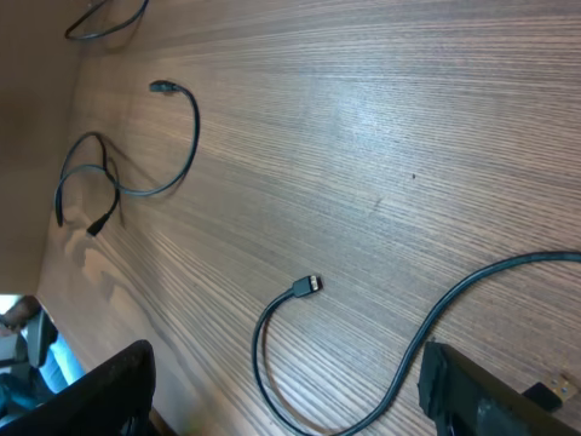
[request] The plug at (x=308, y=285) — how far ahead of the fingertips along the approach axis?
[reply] 21.5cm
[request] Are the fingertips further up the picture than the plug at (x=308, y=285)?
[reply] no
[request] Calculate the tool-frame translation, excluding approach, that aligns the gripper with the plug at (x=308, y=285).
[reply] 1.0cm right, 12.4cm down
